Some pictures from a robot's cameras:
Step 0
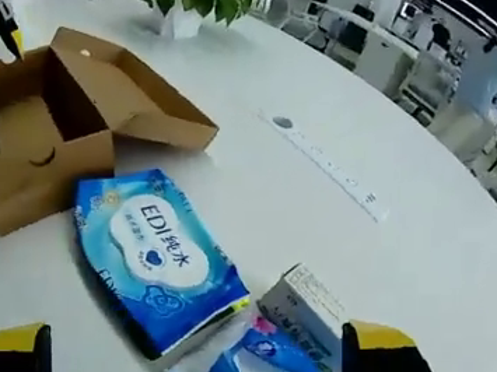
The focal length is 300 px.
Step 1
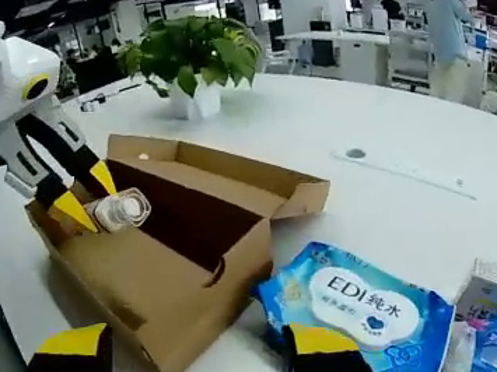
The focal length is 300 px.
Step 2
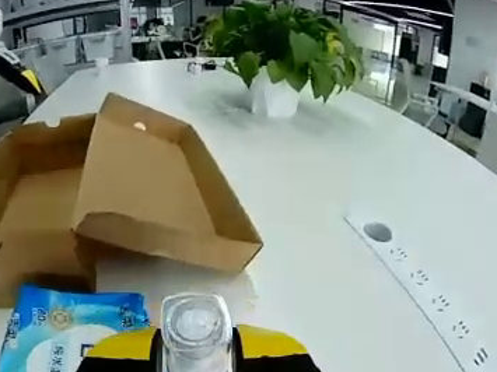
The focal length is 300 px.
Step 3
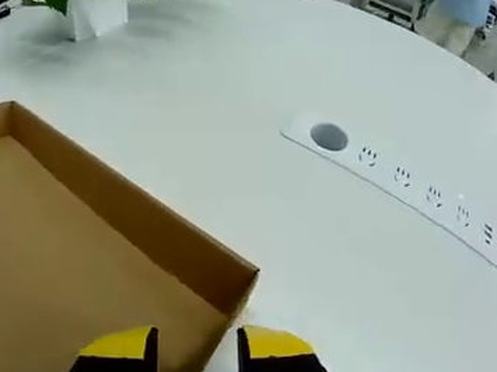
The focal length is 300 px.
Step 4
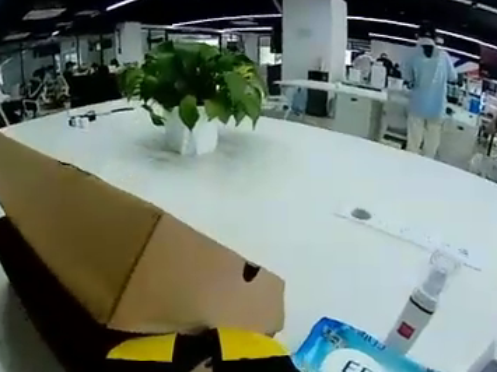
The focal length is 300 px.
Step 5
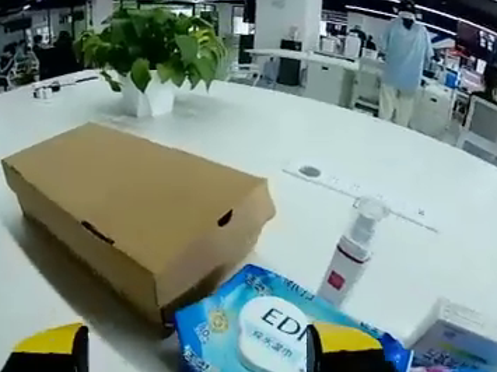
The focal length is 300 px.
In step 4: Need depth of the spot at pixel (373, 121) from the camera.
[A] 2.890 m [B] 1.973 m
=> [A]
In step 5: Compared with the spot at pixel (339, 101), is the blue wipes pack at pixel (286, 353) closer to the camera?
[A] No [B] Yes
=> [B]
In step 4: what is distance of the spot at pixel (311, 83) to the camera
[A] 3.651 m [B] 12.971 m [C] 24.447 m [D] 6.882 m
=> [A]
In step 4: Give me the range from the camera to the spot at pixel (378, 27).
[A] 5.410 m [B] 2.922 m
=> [A]
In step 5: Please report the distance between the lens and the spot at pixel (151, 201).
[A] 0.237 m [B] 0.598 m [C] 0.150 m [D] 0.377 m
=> [A]
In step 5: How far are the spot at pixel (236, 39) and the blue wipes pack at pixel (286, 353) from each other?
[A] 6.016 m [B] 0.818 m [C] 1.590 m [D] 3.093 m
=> [A]
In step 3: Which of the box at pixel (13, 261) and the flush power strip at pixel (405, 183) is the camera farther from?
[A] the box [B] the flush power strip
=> [B]
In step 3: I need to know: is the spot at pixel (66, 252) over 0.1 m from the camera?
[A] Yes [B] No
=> [A]
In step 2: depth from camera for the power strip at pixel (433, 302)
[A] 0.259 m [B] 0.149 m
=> [A]
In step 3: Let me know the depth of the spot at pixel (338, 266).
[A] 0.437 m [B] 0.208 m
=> [B]
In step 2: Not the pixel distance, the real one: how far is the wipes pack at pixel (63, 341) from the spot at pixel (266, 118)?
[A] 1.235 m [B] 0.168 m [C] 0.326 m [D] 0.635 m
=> [D]
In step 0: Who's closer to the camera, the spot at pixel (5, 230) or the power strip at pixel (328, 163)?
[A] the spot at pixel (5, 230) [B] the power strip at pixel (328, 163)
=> [A]
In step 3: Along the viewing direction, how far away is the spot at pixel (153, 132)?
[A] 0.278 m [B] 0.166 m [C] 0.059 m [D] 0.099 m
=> [A]
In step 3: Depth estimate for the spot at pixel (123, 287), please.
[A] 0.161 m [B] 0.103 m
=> [A]
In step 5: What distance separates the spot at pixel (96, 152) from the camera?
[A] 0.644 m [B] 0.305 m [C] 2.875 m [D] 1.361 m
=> [B]
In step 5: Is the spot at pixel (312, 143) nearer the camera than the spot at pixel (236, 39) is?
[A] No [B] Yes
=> [B]
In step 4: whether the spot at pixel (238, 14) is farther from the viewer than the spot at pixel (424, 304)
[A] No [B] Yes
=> [B]
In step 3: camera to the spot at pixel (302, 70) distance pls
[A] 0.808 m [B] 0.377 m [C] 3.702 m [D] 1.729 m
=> [B]
